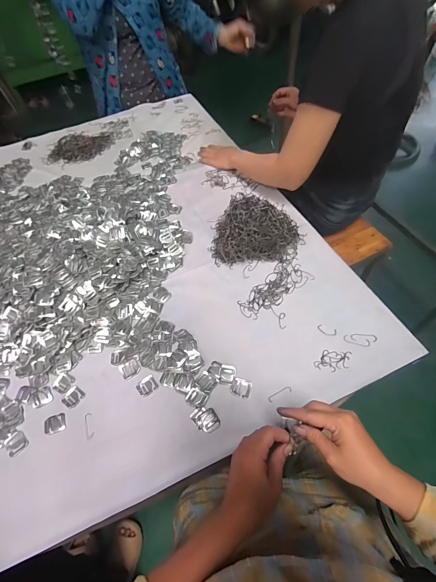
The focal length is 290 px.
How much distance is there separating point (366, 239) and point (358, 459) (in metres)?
0.782

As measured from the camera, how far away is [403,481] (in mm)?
288

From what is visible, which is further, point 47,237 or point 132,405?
point 47,237

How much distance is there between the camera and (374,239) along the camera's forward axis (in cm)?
91.6

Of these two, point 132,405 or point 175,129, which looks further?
point 175,129

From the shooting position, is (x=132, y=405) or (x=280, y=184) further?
(x=280, y=184)

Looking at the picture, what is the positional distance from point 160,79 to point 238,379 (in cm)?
119.4

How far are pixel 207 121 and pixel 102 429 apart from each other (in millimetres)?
1021

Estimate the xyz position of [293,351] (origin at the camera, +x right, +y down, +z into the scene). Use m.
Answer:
(0.143, 0.116, 0.533)

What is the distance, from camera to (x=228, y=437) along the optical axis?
1.478 ft

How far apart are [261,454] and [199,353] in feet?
0.778

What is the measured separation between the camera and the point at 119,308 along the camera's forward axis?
59.9 cm

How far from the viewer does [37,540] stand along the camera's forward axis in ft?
1.258

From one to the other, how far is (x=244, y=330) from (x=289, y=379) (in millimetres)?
127

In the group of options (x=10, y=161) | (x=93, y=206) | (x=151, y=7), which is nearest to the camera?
(x=93, y=206)

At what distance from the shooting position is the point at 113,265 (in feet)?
2.059

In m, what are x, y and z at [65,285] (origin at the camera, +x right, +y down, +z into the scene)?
(-0.315, -0.009, 0.598)

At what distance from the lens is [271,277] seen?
0.639 metres

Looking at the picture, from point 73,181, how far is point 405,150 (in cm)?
249.2

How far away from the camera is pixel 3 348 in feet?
1.873

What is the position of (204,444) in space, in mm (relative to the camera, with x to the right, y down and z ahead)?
(-23, 252, 449)

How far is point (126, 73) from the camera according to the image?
3.694 ft

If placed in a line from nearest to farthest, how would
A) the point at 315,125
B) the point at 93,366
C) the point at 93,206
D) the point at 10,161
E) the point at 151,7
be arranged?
1. the point at 93,366
2. the point at 315,125
3. the point at 93,206
4. the point at 10,161
5. the point at 151,7
